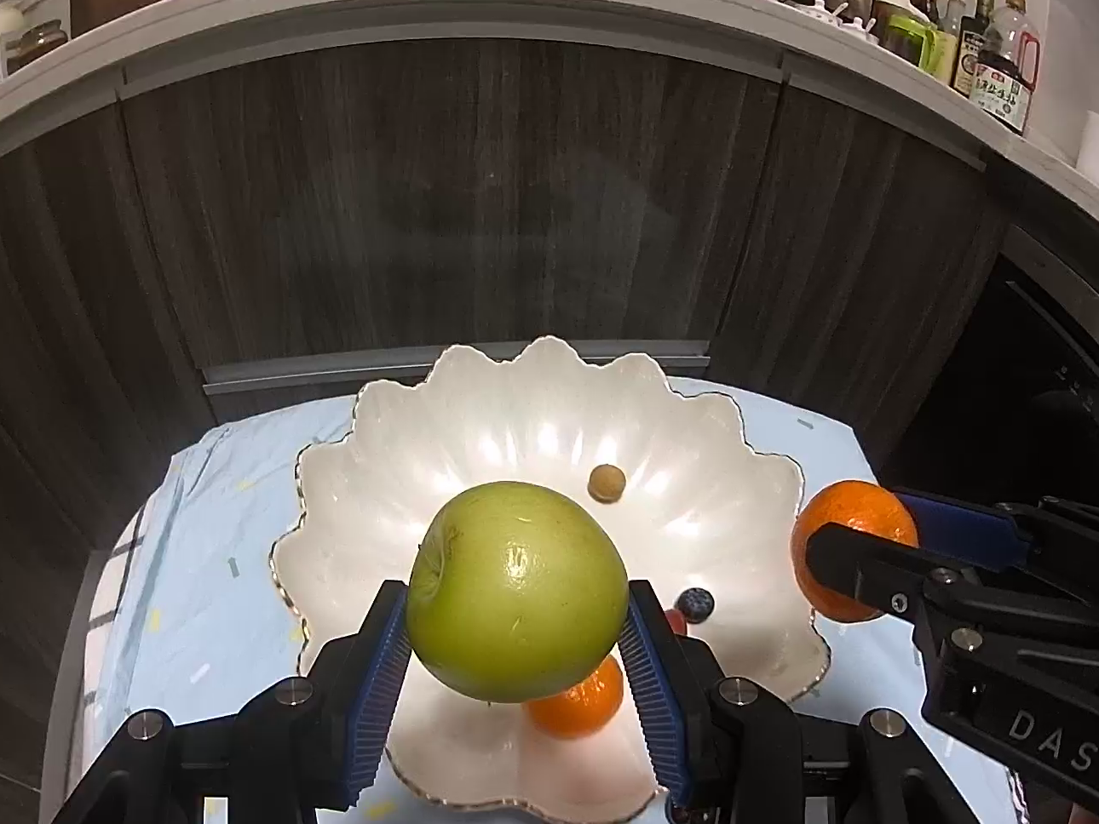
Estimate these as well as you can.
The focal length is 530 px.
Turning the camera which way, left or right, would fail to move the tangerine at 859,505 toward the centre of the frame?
left
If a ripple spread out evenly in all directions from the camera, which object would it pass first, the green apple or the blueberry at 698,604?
the green apple
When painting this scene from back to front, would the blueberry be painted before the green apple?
yes
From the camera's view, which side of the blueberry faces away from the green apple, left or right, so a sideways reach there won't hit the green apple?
right
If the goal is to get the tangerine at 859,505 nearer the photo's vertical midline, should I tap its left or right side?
right
